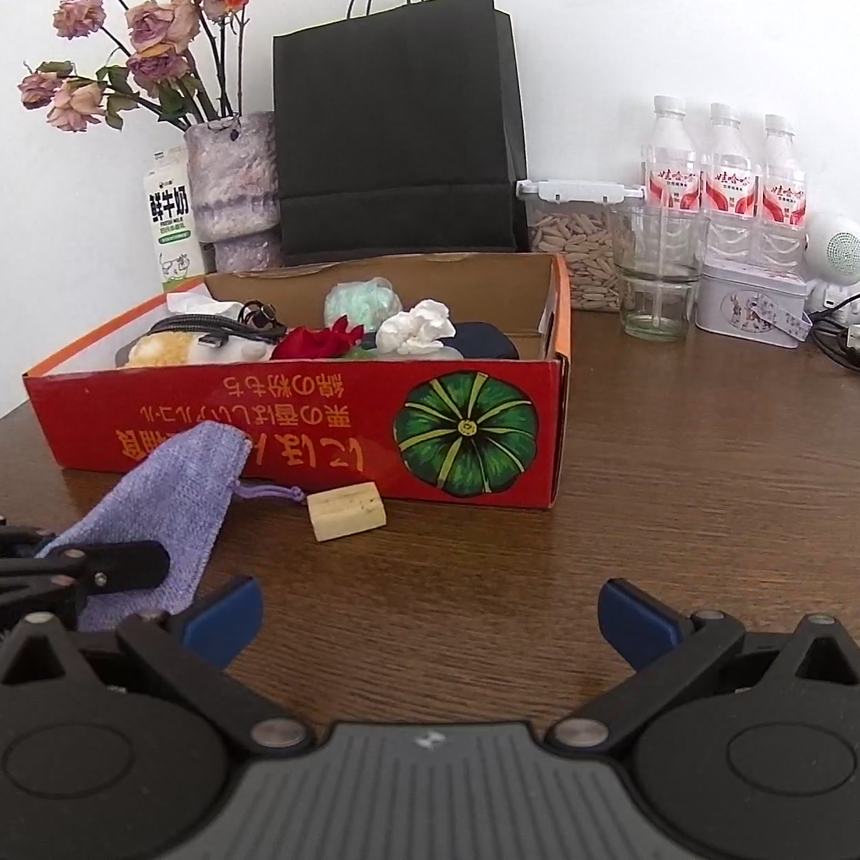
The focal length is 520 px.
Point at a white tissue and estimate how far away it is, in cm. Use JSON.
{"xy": [414, 332], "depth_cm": 26.3}
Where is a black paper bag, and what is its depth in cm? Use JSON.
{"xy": [398, 107], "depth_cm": 41.3}
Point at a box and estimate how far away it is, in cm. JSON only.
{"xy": [733, 289], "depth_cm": 38.6}
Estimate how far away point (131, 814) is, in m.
0.036
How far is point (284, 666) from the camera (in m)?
0.163
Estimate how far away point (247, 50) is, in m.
0.485
